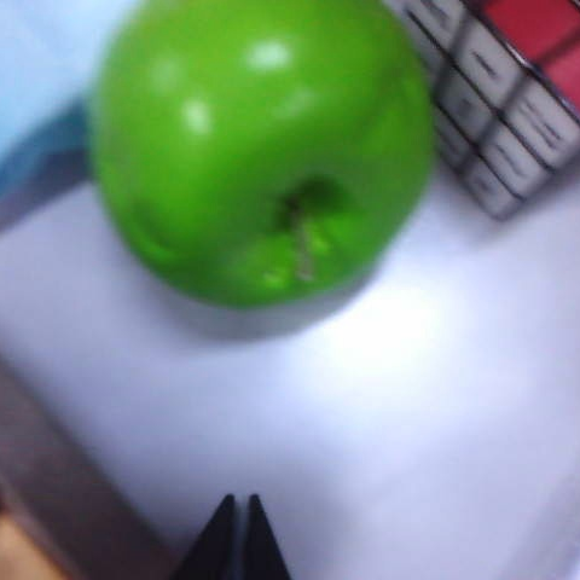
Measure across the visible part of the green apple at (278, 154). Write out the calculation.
True span ≈ 7.3 cm
Edges: (91, 154), (433, 154)
Apparent span = 433 − 91 = 342 px
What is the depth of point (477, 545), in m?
0.148
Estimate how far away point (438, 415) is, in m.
0.156
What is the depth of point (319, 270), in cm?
12.9
